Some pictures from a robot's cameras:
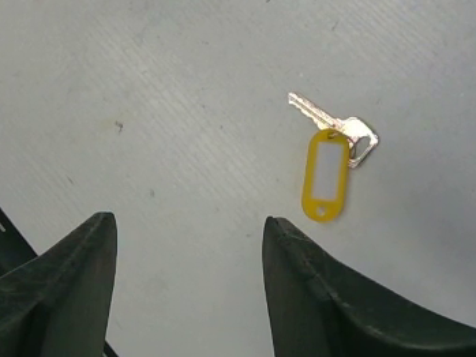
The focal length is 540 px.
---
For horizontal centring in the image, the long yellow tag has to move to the left.
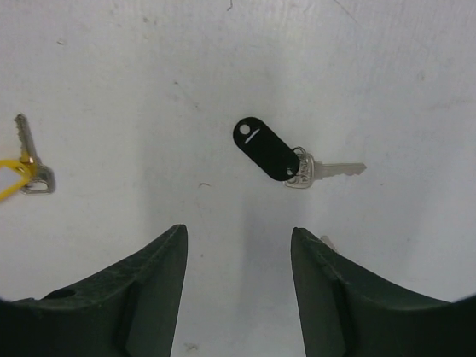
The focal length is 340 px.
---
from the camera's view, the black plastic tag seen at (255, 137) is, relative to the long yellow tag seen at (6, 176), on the right.
